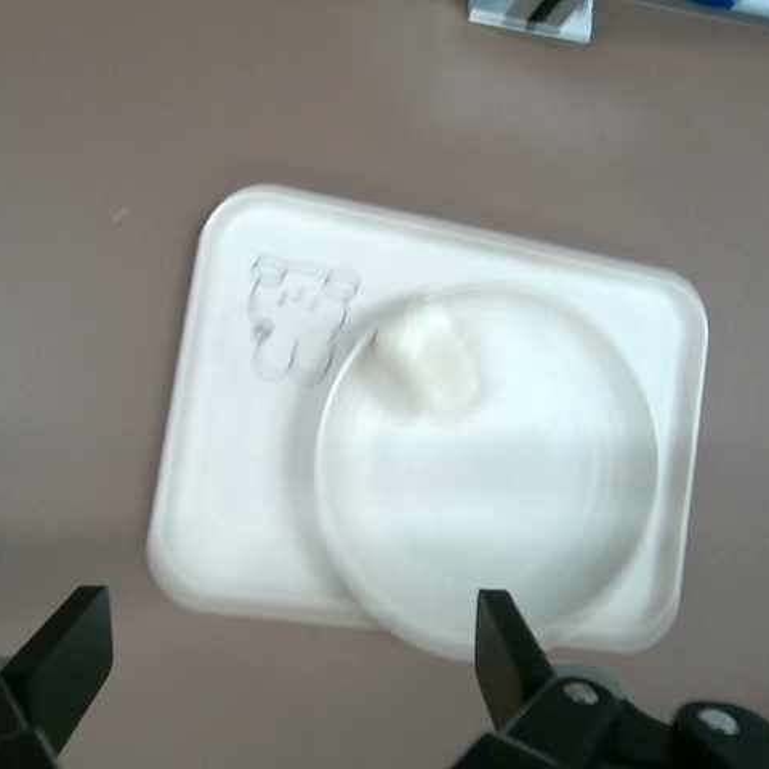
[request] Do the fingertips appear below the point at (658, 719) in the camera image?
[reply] no
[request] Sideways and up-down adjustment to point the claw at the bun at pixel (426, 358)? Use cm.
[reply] 5.6 cm to the right and 6.6 cm up
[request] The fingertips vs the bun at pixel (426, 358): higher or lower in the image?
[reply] lower
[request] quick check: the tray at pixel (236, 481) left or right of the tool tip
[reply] left
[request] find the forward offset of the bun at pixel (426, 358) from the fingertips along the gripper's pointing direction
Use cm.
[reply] ~14.4 cm
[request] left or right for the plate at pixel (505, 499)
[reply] right
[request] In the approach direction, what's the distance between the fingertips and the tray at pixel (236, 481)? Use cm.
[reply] ~16.9 cm
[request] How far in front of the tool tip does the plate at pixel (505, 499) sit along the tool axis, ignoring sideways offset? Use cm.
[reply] ~19.4 cm
